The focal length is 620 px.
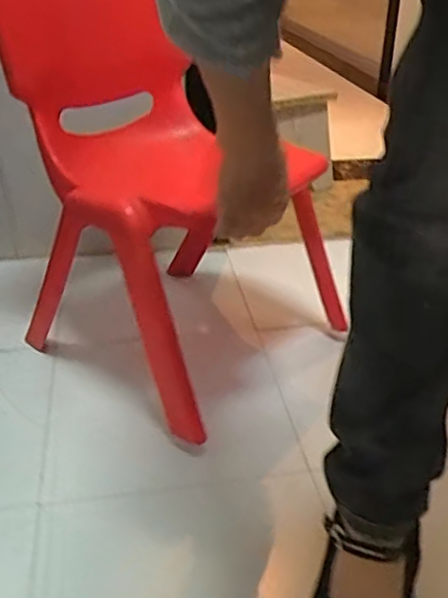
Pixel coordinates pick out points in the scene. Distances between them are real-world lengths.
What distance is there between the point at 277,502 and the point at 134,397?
26.3 centimetres

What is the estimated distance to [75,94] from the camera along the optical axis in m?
0.778

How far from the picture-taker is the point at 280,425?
30.19 inches

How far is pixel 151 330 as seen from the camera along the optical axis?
2.172 feet

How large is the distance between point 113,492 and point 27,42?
1.651 feet

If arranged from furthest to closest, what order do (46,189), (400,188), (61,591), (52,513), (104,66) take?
1. (46,189)
2. (104,66)
3. (52,513)
4. (61,591)
5. (400,188)

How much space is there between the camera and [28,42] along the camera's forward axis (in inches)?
27.57

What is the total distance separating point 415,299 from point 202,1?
0.777ft

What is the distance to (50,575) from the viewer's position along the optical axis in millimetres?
585

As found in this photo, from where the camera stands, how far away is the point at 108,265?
40.48 inches

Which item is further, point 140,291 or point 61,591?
point 140,291

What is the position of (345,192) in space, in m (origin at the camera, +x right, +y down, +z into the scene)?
(0.287, -0.248, 1.453)

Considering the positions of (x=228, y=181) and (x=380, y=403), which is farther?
(x=228, y=181)

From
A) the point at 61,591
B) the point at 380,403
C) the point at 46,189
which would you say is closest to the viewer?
the point at 380,403

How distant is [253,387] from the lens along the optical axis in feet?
2.670

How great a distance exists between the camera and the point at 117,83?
2.741 ft

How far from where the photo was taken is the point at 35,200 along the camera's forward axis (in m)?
1.161

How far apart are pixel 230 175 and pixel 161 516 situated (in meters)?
0.359

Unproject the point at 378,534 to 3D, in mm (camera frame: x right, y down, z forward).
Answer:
(129, 196, 501)

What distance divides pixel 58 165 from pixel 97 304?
305mm

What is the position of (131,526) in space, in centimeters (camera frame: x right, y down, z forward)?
(-9.7, 23.7, 63.9)

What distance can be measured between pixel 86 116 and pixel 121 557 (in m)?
0.522
